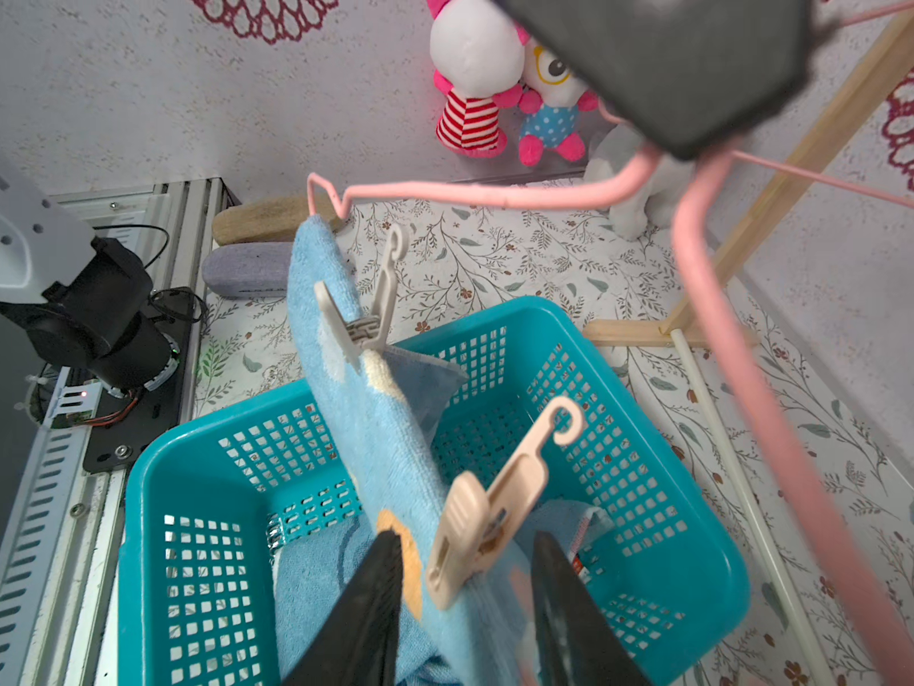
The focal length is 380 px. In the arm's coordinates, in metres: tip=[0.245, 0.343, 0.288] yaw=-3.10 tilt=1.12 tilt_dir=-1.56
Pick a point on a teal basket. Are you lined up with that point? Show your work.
Teal basket: at (242, 475)
Going straight down, the gripper lands at: (461, 570)
Gap right in the image ~ -0.171 m
Gap up in the image ~ 0.090 m
Image right, in the arm's axes = (cos(yaw), sin(yaw)) = (cos(-3.10), sin(-3.10)) = (-0.999, -0.042)
Image up, in the arm's axes = (-sin(yaw), cos(yaw)) = (0.042, -0.999)
Move = gap right * image right + gap up * image up = -0.171 * (-0.999, -0.042) + 0.090 * (0.042, -0.999) = (0.175, -0.083) m
New position = tip + move = (0.245, 0.343) + (0.175, -0.083) = (0.420, 0.260) m
Distance to move = sqrt(0.175**2 + (-0.083)**2) = 0.194 m
Lined up (within 0.02 m)? 0.194 >= 0.02, so no
